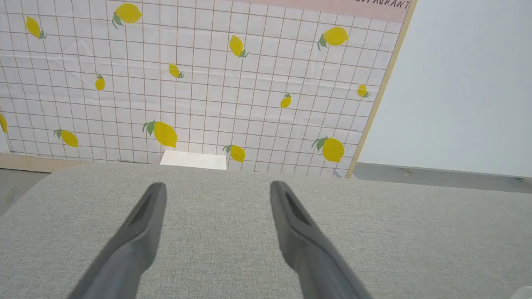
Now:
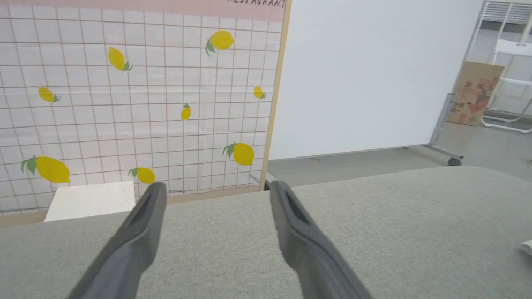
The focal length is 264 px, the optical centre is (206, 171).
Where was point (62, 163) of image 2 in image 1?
[173, 130]
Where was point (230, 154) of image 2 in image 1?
[319, 148]
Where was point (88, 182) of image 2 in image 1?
[189, 150]
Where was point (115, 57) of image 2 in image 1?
[235, 44]
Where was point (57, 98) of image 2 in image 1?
[181, 75]
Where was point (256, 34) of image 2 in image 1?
[372, 33]
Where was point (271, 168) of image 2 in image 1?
[357, 170]
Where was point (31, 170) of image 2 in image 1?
[149, 132]
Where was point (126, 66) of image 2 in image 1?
[242, 53]
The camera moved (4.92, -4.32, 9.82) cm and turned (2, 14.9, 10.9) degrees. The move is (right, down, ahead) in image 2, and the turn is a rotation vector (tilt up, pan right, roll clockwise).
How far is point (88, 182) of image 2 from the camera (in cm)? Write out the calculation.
Same point in image 1: (189, 150)
Lens distortion: small
With the camera's turn undone = (189, 150) rotated by (-2, -14.9, -10.9) degrees = (115, 169)
Shift in x = 115 - 88 = 27 px
Pixels from centre = 115 - 206 = -91 px
Depth = (focal length × move right - pixels from centre × move ahead) / shift = (264 × 4.92 - (-91) × 9.82) / 27 = (1298.88 - (-893.62)) / 27 = 2192.5 / 27 = 81.2 cm
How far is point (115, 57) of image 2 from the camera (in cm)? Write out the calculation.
Same point in image 1: (235, 44)
Lens distortion: small
With the camera's turn undone = (235, 44) rotated by (-2, -14.9, -10.9) degrees = (143, 56)
Shift in x = 143 - 115 = 28 px
Pixels from centre = 143 - 206 = -63 px
Depth = (focal length × move right - pixels from centre × move ahead) / shift = (264 × 4.92 - (-63) × 9.82) / 28 = (1298.88 - (-618.66)) / 28 = 1917.54 / 28 = 68.5 cm
